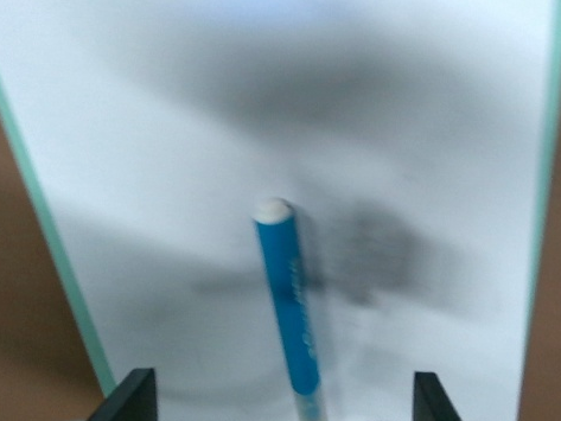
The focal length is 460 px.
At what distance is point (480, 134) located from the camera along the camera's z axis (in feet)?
0.575

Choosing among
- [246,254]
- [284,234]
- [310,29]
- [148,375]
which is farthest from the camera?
[246,254]

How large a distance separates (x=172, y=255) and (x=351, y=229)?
8.3cm

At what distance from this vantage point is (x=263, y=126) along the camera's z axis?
0.186 meters

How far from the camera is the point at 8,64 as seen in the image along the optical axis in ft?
0.622

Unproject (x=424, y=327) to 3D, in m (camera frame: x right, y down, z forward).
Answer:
(0.069, 0.056, 0.215)

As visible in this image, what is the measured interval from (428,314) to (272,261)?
0.080 m

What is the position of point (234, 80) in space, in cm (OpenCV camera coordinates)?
(-1.8, -5.0, 18.0)

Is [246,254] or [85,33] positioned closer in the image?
[85,33]

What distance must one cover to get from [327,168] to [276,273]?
0.049 metres

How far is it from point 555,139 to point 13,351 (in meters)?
0.284

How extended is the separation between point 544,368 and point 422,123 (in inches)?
5.62

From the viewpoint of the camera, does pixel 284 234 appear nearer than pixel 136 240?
Yes

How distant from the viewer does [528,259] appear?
19.4 centimetres

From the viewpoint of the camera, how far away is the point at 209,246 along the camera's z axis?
0.212 meters

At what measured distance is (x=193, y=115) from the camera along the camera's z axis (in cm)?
18.8

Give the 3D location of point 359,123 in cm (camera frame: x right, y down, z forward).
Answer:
(3.2, -3.4, 18.0)

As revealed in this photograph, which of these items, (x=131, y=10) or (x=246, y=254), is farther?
(x=246, y=254)

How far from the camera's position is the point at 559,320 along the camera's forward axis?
20.5 centimetres

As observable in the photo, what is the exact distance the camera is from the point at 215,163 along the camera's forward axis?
195 millimetres

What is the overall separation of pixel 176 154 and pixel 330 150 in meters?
0.064

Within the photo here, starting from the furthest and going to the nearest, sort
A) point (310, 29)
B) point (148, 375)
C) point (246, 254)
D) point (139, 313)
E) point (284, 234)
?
point (139, 313)
point (246, 254)
point (284, 234)
point (310, 29)
point (148, 375)

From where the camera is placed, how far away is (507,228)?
0.621 ft
